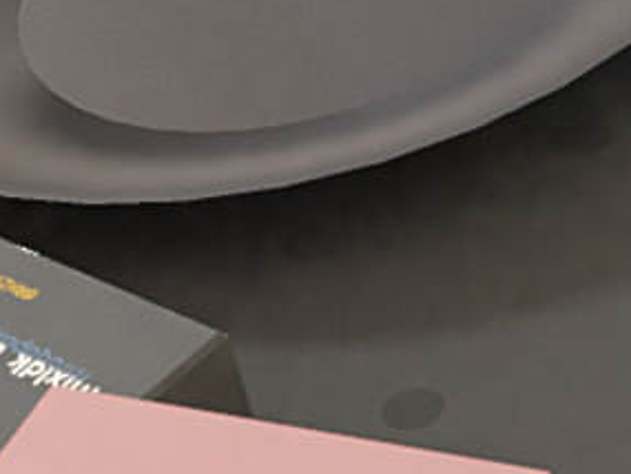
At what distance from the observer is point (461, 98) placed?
17.38 inches

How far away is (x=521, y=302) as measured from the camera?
0.43 meters

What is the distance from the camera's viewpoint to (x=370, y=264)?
17.32 inches

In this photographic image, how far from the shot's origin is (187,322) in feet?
1.23
